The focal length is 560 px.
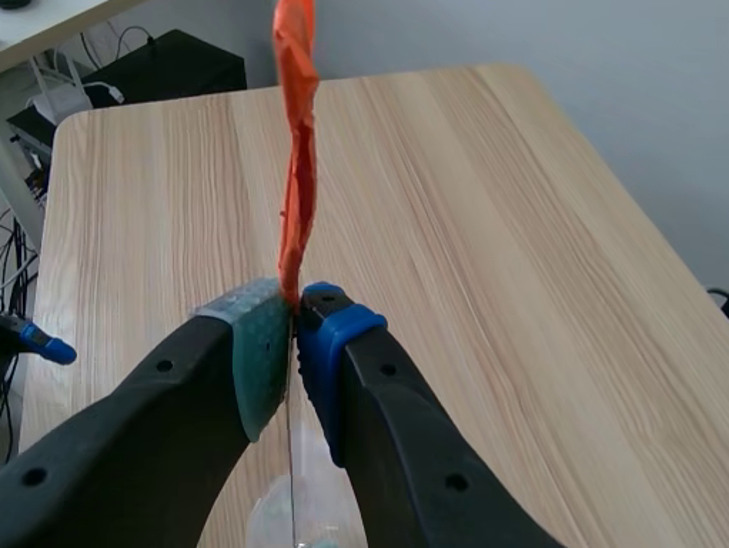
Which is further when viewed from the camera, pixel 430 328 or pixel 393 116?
pixel 393 116

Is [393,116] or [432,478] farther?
[393,116]

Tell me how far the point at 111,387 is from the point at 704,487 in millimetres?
458

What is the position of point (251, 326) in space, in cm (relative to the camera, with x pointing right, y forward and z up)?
(-2.2, 10.7, -1.0)

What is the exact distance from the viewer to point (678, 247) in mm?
1045

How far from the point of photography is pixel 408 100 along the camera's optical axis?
70.1cm

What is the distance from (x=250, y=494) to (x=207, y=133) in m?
0.42

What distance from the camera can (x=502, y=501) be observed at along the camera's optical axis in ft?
0.20

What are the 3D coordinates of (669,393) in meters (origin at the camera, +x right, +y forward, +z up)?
(0.248, 0.456, -0.097)

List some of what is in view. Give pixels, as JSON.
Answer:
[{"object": "orange tag", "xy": [296, 164]}]

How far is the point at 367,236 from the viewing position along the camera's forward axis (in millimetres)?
553

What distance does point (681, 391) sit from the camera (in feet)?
1.50

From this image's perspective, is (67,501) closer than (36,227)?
Yes

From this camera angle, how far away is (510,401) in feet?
1.46

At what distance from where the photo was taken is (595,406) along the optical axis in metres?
0.45

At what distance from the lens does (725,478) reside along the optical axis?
1.354 ft

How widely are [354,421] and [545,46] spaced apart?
1070mm

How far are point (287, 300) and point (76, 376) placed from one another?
39.8cm
